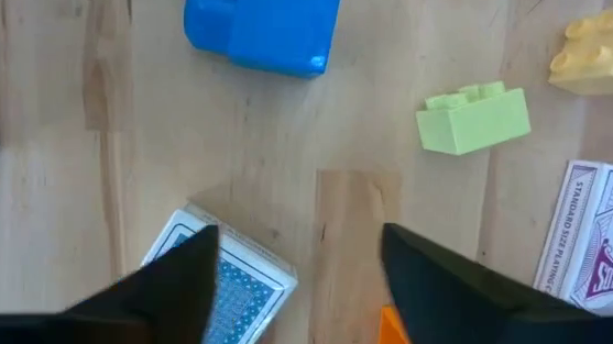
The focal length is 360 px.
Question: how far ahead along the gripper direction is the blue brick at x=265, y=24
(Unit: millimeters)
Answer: Roughly 48 mm ahead of the tips.

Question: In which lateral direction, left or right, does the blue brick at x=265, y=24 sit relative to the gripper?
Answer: I'd say left.

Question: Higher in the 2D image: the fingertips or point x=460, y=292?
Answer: The fingertips are higher in the 2D image.

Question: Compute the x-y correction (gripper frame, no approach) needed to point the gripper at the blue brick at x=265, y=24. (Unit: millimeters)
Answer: The alignment correction needed for the blue brick at x=265, y=24 in the end effector's frame is 12 mm to the left and 63 mm up.

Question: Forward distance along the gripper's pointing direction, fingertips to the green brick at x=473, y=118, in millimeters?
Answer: About 45 mm along the axis.

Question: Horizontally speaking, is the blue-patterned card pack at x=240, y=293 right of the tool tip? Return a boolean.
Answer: false

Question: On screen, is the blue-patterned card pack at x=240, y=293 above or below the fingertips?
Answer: The blue-patterned card pack at x=240, y=293 appears below the fingertips in the image.

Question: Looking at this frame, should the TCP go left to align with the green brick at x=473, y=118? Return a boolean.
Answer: false

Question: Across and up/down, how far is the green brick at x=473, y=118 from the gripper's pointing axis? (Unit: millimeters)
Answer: To line the gripper up with the green brick at x=473, y=118 in its own frame, it should move 71 mm to the right and 29 mm up.

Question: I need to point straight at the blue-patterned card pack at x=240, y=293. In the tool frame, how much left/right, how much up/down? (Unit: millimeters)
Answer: It's 23 mm to the left and 47 mm down.

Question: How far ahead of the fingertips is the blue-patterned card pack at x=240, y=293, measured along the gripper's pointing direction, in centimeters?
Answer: That'd be 3.3 cm.

